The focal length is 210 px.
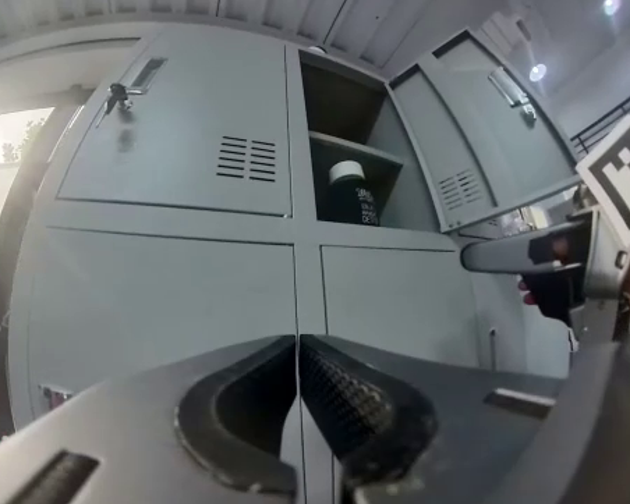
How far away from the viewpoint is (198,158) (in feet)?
0.632

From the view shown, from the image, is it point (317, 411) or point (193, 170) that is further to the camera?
point (193, 170)

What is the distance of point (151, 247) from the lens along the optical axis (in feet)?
0.504

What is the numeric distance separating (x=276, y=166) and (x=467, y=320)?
36.5 centimetres

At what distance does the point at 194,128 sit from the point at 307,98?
359mm

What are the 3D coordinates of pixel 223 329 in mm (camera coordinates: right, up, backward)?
(-76, -67, -165)

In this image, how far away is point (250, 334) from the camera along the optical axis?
0.173m

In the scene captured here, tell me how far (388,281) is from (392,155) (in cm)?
31.3

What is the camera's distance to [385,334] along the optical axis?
0.230 m

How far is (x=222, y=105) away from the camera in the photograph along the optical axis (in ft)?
0.729

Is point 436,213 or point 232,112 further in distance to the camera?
point 436,213

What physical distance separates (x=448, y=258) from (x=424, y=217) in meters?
0.105

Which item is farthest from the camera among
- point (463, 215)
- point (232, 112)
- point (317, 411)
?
point (463, 215)

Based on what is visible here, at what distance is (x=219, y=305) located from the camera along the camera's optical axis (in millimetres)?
168

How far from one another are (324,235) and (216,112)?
21.0 cm

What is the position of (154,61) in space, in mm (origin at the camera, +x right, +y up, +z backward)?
(-243, 293, -192)

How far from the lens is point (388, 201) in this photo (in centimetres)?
48.6

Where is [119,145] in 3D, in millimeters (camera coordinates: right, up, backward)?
(-213, 114, -155)

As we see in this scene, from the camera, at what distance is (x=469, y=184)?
0.311 m

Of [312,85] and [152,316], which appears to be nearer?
[152,316]

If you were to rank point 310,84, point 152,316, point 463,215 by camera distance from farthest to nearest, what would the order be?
1. point 310,84
2. point 463,215
3. point 152,316

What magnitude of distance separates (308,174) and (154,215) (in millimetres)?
177

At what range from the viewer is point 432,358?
250 millimetres
